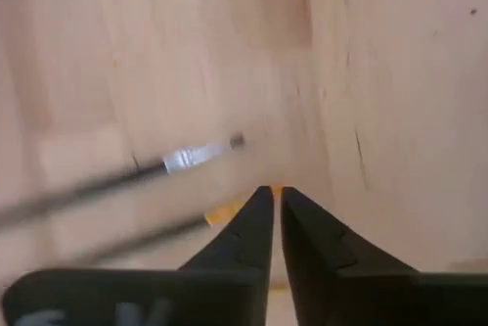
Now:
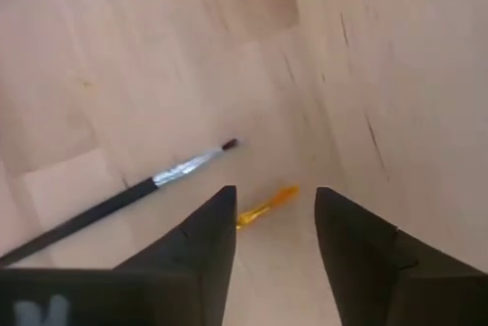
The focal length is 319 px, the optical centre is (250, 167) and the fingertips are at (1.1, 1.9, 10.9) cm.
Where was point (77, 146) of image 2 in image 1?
[96, 119]
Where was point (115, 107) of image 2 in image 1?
[138, 90]
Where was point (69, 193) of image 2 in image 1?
[82, 162]
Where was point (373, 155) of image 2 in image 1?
[357, 167]
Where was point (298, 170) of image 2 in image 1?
[292, 171]
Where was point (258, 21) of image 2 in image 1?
[276, 36]
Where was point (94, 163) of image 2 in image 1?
[109, 136]
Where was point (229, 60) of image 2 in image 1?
[245, 66]
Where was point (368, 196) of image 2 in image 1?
[348, 201]
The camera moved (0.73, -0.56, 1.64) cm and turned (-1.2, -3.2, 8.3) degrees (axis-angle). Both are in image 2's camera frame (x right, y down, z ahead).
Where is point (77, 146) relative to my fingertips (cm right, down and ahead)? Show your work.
Same point in image 1: (96, 119)
Lens distortion: small
Without the rotation = (96, 119) rotated by (1.2, 3.2, -8.3) degrees = (111, 134)
Disparity in x = 111 - 77 = 34 px
Pixels from centre = 111 - 250 = -139 px
Depth = (focal length · move right - pixels from centre · move ahead) / disparity = (319 · 0.73 - (-139) · 1.64) / 34 = (232.87 - (-227.96)) / 34 = 460.83 / 34 = 13.6 cm
Right of the camera = (x - centre x) · depth / focal length = (77 - 250) · 13.6 / 319 = -7.4 cm
Down from the camera = (y - centre y) · depth / focal length = (146 - 167) · 13.6 / 319 = -0.9 cm
Offset = (right, down, depth) - fingertips = (-7.4, -0.9, 13.6) - (1.1, 1.9, 10.9) = (-8.5, -2.8, 2.7) cm
Would closing now pinch that exact spot? no
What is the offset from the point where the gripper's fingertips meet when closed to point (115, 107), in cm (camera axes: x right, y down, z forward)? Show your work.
Same point in image 1: (138, 90)
Lens distortion: small
Without the rotation = (138, 90) rotated by (1.2, 3.2, -8.3) degrees = (147, 100)
Disparity in x = 147 - 115 = 32 px
Pixels from centre = 147 - 250 = -103 px
Depth = (focal length · move right - pixels from centre · move ahead) / disparity = (319 · 0.73 - (-103) · 1.64) / 32 = (232.87 - (-168.92)) / 32 = 401.79 / 32 = 12.6 cm
Right of the camera = (x - centre x) · depth / focal length = (115 - 250) · 12.6 / 319 = -5.3 cm
Down from the camera = (y - centre y) · depth / focal length = (107 - 167) · 12.6 / 319 = -2.4 cm
Offset = (right, down, depth) - fingertips = (-5.3, -2.4, 12.6) - (1.1, 1.9, 10.9) = (-6.4, -4.3, 1.7) cm
Would closing now pinch that exact spot? no
